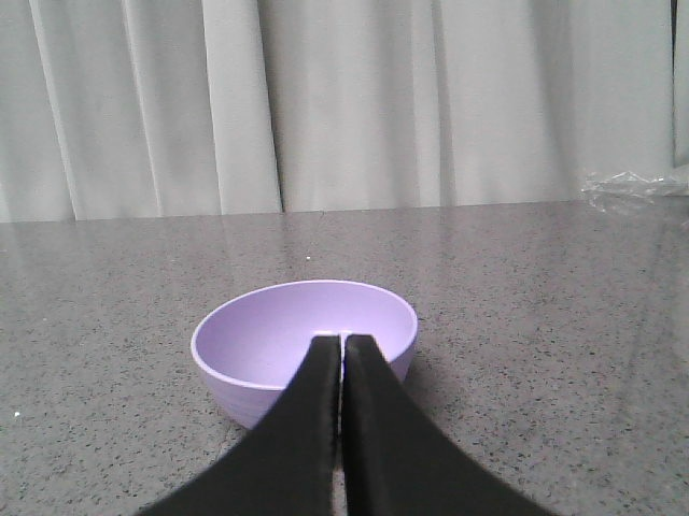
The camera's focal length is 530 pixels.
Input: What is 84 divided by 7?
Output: 12
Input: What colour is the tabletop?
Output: speckled grey
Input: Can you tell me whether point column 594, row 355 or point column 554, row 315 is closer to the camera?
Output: point column 594, row 355
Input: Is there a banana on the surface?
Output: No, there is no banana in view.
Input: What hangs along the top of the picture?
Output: a pale curtain
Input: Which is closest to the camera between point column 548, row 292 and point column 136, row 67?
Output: point column 548, row 292
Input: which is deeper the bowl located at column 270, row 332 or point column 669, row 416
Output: the bowl located at column 270, row 332
